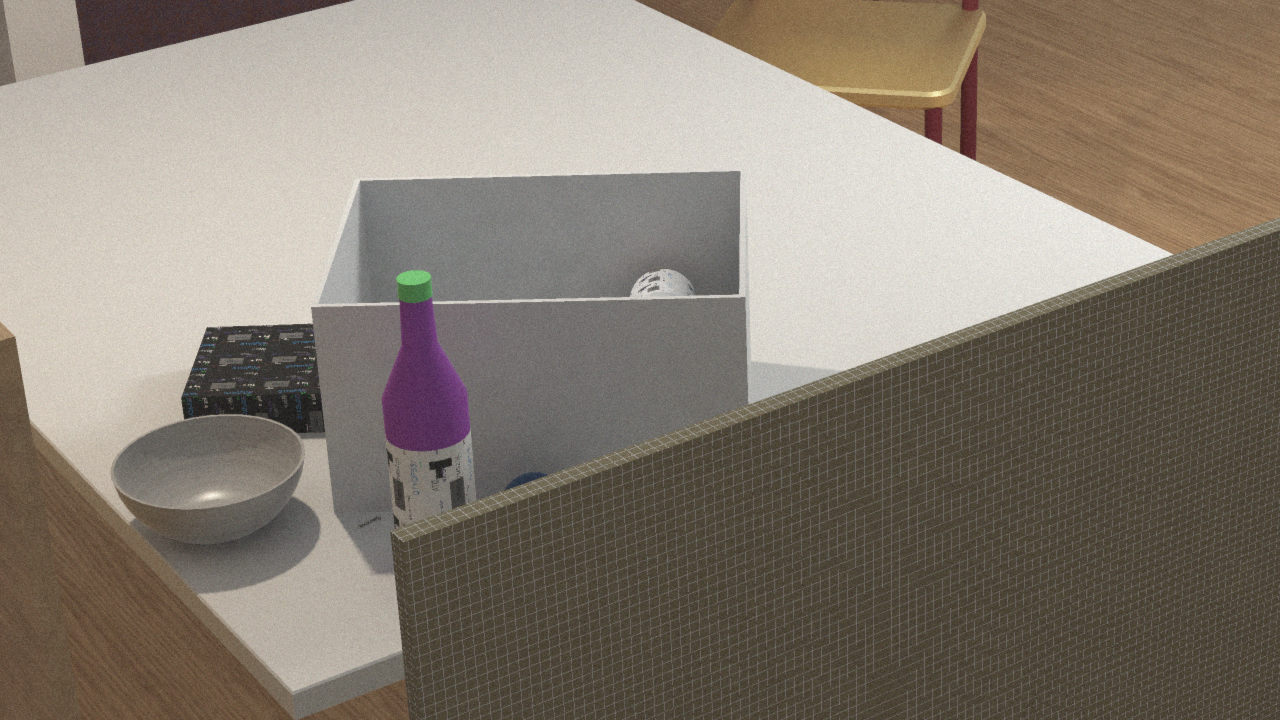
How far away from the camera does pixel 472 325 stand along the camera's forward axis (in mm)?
2386

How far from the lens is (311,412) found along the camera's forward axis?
261.9 cm

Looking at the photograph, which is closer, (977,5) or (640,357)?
(640,357)

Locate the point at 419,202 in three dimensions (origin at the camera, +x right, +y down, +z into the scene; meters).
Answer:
(-0.226, -0.162, 2.654)

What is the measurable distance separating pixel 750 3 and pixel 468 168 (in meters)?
1.337

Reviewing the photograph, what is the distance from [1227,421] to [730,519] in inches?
21.77

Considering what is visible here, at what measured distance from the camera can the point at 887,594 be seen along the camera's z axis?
2.180 m

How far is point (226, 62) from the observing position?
11.839ft

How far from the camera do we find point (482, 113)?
339.4 cm

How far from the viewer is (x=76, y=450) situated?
261.8 centimetres

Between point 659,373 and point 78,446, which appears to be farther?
point 78,446

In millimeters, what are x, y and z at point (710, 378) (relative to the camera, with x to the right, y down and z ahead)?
(65, 17, 2402)

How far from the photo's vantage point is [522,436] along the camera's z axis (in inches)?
95.98

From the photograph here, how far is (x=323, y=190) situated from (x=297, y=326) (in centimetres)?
47.5

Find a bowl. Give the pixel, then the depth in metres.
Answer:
(209, 476), 2.525 metres

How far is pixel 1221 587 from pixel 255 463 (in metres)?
0.932

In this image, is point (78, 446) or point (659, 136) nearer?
point (78, 446)

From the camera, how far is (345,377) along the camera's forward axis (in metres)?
2.416
